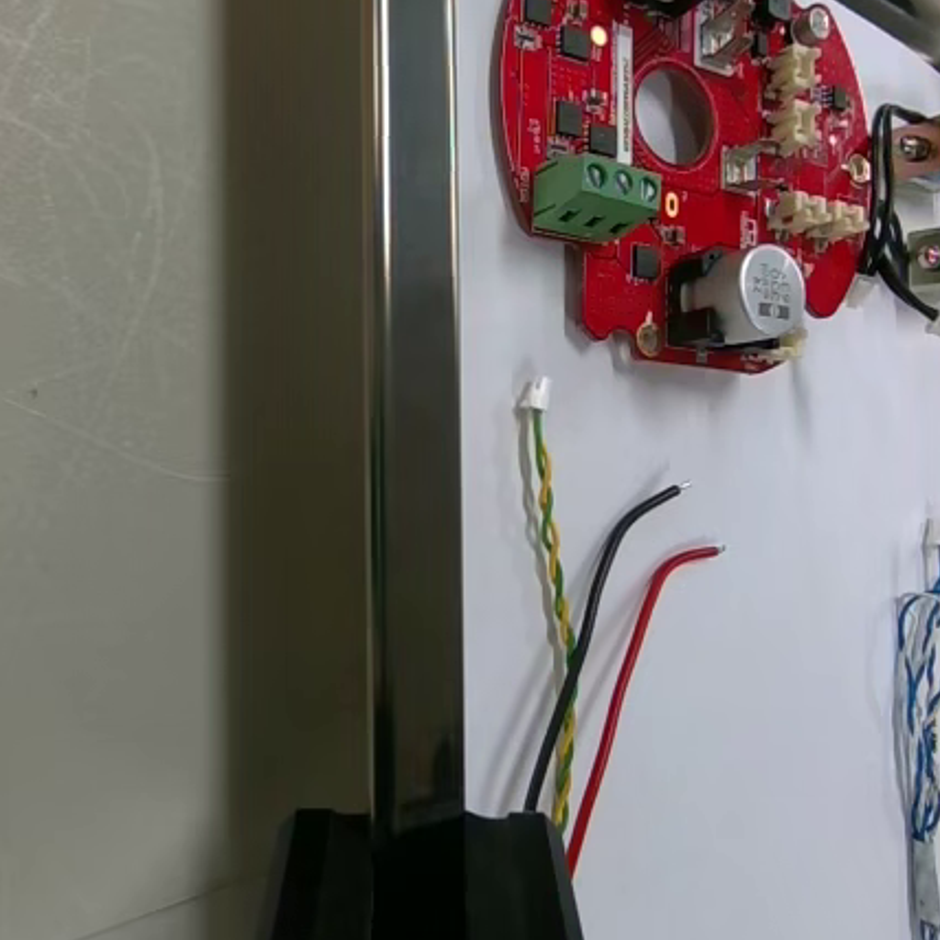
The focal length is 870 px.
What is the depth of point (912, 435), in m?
0.227
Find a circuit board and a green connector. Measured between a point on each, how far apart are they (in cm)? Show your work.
Circuit board: at (556, 82), depth ≈ 14.7 cm
Green connector: at (574, 194), depth ≈ 13.7 cm
Gap in the image plane ≈ 2.2 cm
Depth gap = 14.7 - 13.7 = 1.0 cm
Distance = sqrt(gap in the image plane^2 + depth gap^2) = sqrt(2.2^2 + 1.0^2) = 2.4 cm
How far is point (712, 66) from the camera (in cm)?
16.7
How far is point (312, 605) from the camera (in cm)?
12.5
